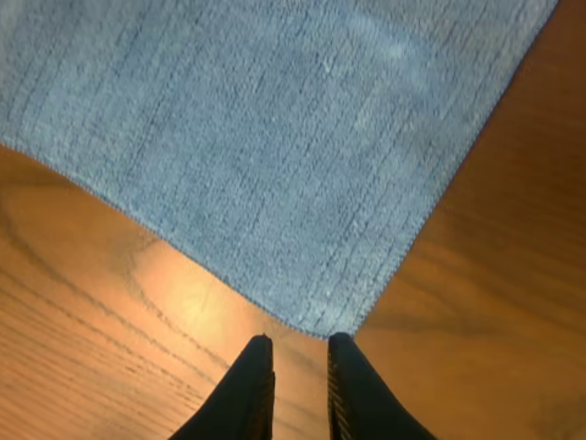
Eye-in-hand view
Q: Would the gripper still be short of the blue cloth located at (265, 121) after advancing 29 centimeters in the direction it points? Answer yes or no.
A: No
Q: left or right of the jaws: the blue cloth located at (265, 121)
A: Left
